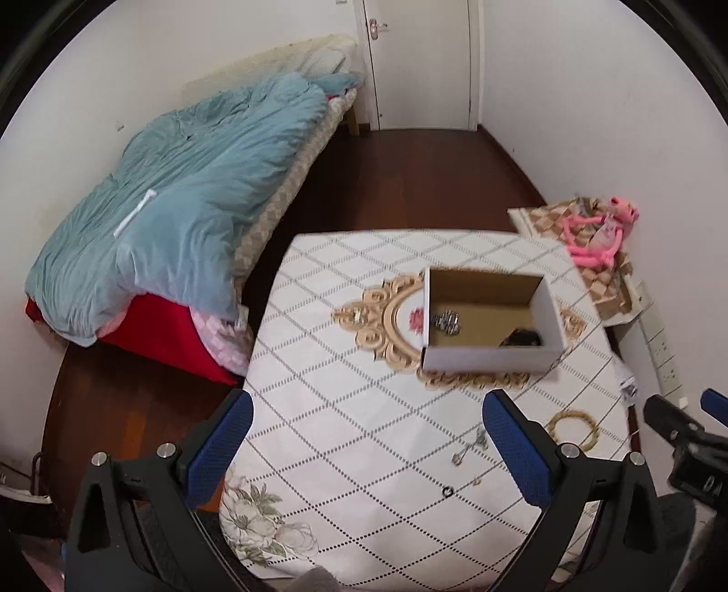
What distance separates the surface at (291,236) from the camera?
Somewhere near 49.4 inches.

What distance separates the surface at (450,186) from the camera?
Somewhere near 55.2 inches.

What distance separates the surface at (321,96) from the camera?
Somewhere near 41.5 inches.

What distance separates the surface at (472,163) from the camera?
Somewhere near 61.8 inches.

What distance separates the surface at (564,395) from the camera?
Somewhere near 11.8 inches.

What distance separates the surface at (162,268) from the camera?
Somewhere near 15.0 inches.

